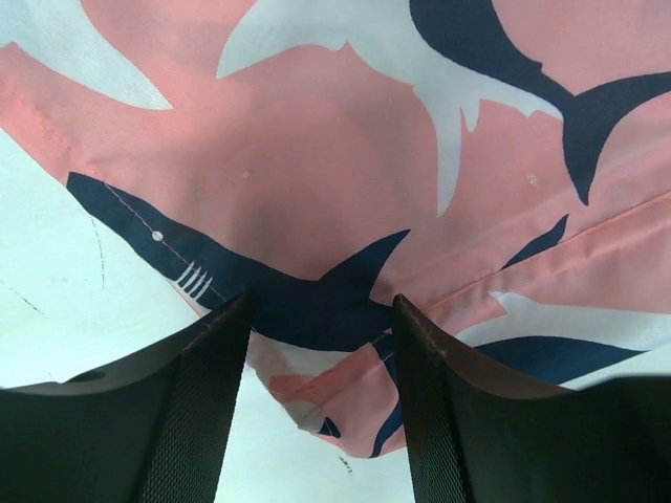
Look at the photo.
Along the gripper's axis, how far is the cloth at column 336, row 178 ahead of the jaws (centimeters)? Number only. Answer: 1.9
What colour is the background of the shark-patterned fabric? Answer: The fabric's background is pink.
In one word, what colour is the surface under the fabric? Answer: White
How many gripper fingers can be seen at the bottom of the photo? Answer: Two fingers
